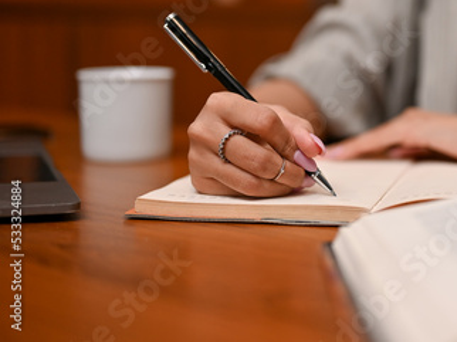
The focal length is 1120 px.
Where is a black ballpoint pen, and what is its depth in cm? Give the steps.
Location: (217, 71)
Edge pixels: (166, 17), (337, 195)
Apparent size = √((337 - 166)² + (195 - 17)²) = 247 px
Real size ≈ 14.6 cm
Distance from the camera = focal length · real size / apparent size = 1120 · 14.6 / 247 = 66.2 cm
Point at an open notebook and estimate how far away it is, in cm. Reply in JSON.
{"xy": [348, 186], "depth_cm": 67.5}
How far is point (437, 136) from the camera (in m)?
0.771
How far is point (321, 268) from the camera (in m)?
0.550
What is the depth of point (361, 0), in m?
1.032
